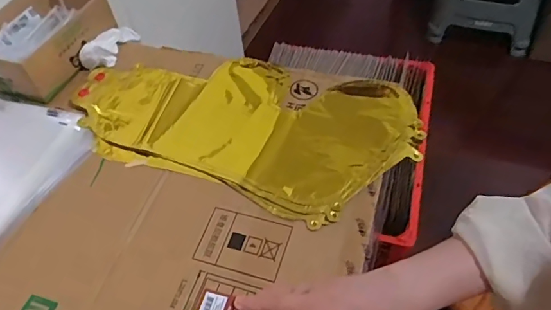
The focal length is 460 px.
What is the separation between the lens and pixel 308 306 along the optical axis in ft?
1.35

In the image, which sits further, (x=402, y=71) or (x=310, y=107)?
(x=402, y=71)

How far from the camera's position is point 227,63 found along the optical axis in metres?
0.65

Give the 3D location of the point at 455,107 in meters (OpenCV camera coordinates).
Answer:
(0.824, -0.216, 2.117)

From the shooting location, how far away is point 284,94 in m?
0.62

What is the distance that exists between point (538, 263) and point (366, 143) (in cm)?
22.8

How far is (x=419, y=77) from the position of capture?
1.03 metres

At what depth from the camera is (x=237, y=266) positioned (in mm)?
472

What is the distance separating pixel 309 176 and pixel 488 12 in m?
1.73

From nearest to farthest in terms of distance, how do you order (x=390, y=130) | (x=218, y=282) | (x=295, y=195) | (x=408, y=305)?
(x=408, y=305) < (x=218, y=282) < (x=295, y=195) < (x=390, y=130)

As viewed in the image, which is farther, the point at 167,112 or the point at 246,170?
the point at 167,112

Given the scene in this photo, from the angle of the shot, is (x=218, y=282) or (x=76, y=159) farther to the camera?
(x=76, y=159)

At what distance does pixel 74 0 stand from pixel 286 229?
1.663 ft

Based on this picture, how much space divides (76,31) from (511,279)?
2.007 feet

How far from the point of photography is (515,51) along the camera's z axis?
195.4cm

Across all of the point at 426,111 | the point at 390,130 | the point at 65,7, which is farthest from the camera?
the point at 426,111

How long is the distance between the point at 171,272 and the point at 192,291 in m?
0.03

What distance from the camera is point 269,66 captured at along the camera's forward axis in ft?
2.15

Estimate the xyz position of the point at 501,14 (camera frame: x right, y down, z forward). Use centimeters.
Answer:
(92.9, -57.7, 190.5)

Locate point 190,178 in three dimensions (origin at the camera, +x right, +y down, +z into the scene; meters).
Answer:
(-0.100, 0.027, 0.542)

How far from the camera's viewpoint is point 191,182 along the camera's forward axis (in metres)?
0.54

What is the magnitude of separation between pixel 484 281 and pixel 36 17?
0.71 meters

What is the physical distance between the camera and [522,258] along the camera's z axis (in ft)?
1.30
